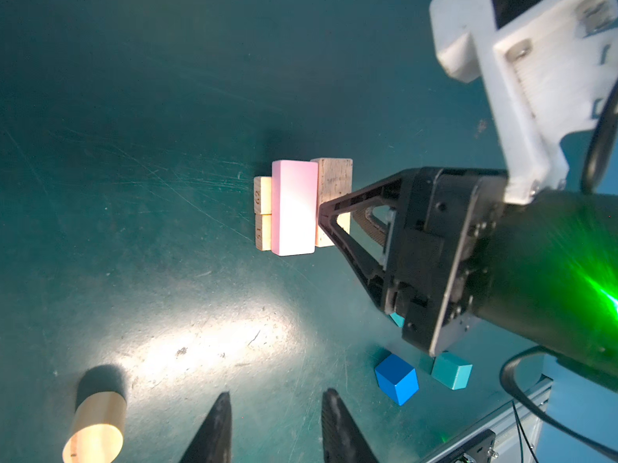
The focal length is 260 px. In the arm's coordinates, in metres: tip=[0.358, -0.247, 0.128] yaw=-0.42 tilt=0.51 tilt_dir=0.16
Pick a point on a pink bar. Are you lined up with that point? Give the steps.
Pink bar: at (292, 212)
Spot straight below the gripper: (207, 291)
Error right in the image ≈ 0.054 m
Error up in the image ≈ 0.056 m
Image right, in the arm's axes = (cos(yaw), sin(yaw)) = (cos(-0.42), sin(-0.42)) = (0.913, -0.408)
Image up, in the arm's axes = (-sin(yaw), cos(yaw)) = (0.408, 0.913)
Move = error right * image right + error up * image up = 0.054 * (0.913, -0.408) + 0.056 * (0.408, 0.913) = (0.072, 0.029) m
New position = tip + move = (0.358, -0.247) + (0.072, 0.029) = (0.430, -0.218) m
Distance to move = sqrt(0.072^2 + 0.029^2) = 0.078 m
Lined up (within 0.02 m)? 0.078 >= 0.02, so no
